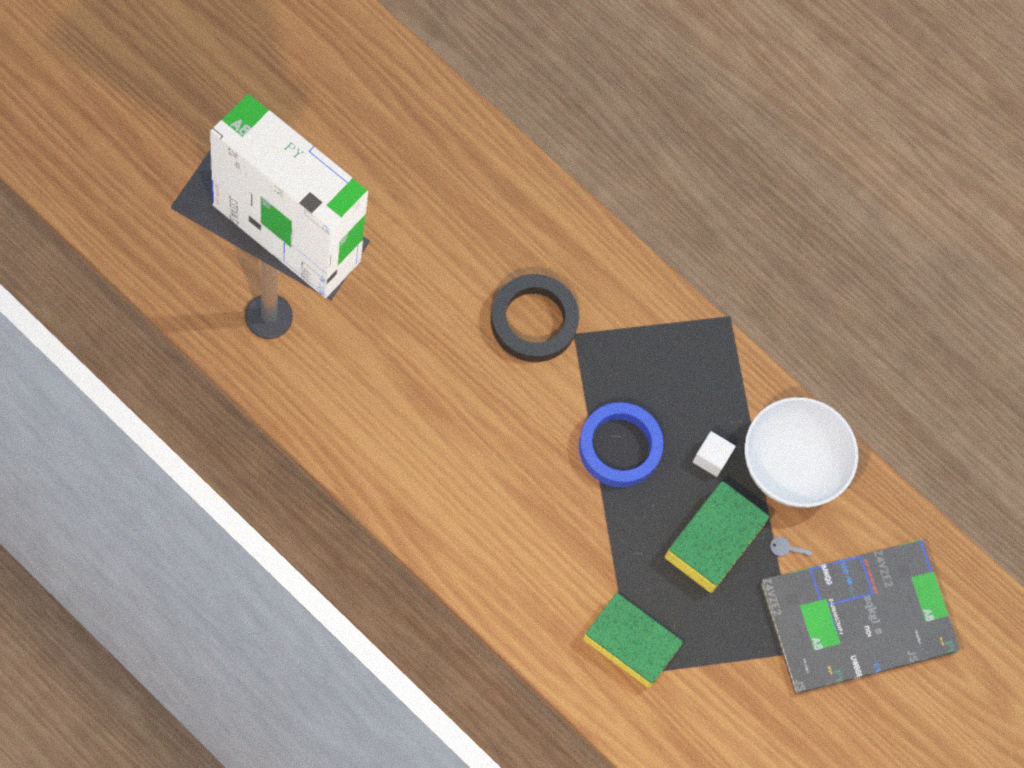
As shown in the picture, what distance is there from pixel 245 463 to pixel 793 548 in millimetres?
1137

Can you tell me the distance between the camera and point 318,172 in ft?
8.995

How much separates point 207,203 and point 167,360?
1.152 meters

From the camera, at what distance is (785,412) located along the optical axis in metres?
3.214

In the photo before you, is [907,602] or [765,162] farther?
[765,162]

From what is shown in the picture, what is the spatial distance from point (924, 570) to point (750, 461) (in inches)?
10.08

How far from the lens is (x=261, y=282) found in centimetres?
310.3

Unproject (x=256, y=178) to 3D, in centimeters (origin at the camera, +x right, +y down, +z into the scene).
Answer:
(-27.7, -22.3, 276.1)

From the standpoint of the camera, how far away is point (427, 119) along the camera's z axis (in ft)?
10.949

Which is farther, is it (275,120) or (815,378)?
(815,378)

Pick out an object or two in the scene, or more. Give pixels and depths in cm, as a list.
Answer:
- book (859,616): 315.4 cm
- box (287,195): 273.4 cm

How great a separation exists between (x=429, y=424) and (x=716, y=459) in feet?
1.189

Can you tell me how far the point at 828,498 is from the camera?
10.396 feet

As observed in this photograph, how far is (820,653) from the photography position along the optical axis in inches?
123.35

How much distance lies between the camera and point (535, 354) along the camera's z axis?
3.217 m

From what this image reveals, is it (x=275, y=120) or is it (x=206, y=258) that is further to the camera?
(x=206, y=258)

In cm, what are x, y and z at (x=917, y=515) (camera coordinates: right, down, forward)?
(51.3, 16.6, 322.0)

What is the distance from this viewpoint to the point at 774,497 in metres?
3.148
